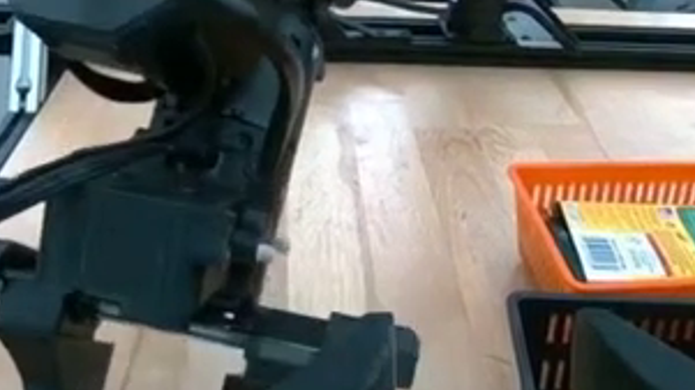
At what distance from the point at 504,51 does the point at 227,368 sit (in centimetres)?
44.7

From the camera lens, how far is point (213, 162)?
236 millimetres

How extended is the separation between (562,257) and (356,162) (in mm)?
217

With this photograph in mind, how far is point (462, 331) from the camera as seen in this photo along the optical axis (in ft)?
1.245

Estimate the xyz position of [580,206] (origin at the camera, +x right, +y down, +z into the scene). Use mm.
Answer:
(128, 6, 399)

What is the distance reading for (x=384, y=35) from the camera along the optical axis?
0.682 meters

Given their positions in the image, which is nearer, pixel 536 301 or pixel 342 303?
pixel 536 301

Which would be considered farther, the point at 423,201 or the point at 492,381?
the point at 423,201

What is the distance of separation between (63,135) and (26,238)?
0.125m

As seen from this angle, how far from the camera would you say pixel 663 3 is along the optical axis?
127.99 inches

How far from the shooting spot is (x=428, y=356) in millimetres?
364

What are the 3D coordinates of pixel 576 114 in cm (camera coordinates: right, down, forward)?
(19.3, -6.8, 61.4)

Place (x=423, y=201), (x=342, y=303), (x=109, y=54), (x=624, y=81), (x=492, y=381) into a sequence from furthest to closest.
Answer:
1. (x=624, y=81)
2. (x=423, y=201)
3. (x=342, y=303)
4. (x=492, y=381)
5. (x=109, y=54)

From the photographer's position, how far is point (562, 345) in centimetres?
32.5

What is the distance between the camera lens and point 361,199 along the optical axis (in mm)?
488

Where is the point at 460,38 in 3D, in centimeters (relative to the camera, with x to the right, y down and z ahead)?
(10.8, -14.7, 70.0)

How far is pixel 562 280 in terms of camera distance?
0.339 m

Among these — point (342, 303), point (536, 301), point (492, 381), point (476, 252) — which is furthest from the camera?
point (476, 252)

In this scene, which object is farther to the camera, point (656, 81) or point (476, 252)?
point (656, 81)

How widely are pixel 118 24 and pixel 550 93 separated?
20.23 inches

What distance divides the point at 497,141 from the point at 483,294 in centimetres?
19.1

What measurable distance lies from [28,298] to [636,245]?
0.277 metres

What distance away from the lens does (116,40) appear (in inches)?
7.89
